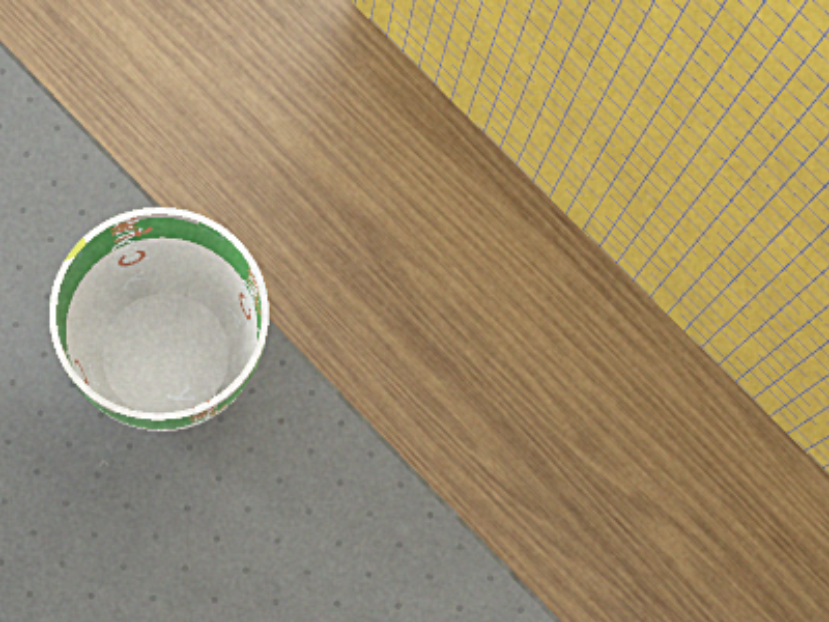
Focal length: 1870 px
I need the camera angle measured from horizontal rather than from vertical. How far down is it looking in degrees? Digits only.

74

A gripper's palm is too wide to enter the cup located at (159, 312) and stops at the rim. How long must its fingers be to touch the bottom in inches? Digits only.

2.1

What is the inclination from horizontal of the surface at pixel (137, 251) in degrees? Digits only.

80

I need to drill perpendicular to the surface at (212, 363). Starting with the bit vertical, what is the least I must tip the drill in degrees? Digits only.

0

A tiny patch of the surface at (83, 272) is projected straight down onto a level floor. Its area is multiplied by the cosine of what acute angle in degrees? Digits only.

85

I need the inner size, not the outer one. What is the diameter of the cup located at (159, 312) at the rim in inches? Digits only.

2.3

